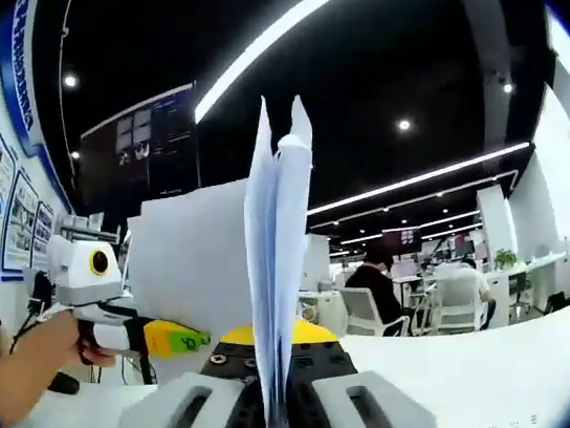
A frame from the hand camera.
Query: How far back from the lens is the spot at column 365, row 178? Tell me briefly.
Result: Roughly 4.36 meters.
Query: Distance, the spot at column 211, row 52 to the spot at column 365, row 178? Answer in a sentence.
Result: I'd say 3.70 meters.
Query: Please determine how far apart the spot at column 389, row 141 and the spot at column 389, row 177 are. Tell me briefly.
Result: About 1.25 meters.
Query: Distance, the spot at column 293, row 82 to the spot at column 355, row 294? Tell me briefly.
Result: About 2.30 meters.
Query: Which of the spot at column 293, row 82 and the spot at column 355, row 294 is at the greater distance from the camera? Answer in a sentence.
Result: My answer is the spot at column 293, row 82.
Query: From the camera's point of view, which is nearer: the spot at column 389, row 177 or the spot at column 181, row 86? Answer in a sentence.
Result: It's the spot at column 181, row 86.
